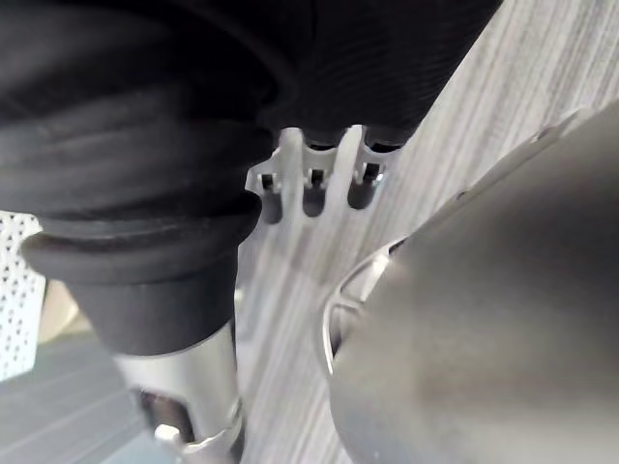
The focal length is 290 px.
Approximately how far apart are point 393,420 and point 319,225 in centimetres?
56.1

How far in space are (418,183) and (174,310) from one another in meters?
0.592

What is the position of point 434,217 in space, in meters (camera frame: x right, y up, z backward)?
(0.052, 0.010, -0.113)

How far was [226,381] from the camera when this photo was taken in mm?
81

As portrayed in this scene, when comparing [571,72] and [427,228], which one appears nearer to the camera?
[427,228]

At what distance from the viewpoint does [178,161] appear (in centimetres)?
4.8

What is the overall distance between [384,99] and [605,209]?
0.054 m

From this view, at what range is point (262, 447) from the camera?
2.464ft

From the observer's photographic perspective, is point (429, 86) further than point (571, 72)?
No

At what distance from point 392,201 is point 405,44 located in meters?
0.557

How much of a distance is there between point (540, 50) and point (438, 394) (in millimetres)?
680

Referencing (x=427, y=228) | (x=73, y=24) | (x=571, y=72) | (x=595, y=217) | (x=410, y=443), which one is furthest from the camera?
(x=571, y=72)

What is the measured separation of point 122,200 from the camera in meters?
0.047

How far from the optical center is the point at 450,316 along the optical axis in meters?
0.077

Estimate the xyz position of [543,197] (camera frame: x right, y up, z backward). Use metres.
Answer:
(0.059, 0.011, -0.070)

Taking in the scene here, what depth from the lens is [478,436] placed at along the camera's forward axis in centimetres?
6.3

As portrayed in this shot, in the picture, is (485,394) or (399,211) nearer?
(485,394)

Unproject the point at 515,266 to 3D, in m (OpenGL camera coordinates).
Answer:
(0.050, -0.005, -0.068)

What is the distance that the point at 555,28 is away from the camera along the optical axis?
0.485 metres

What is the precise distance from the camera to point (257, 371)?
2.392 feet

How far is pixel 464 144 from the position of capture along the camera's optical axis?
21.55 inches

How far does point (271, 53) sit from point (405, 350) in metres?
0.083

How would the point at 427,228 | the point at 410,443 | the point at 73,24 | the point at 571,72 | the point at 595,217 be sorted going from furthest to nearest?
the point at 571,72 > the point at 427,228 > the point at 410,443 > the point at 595,217 > the point at 73,24
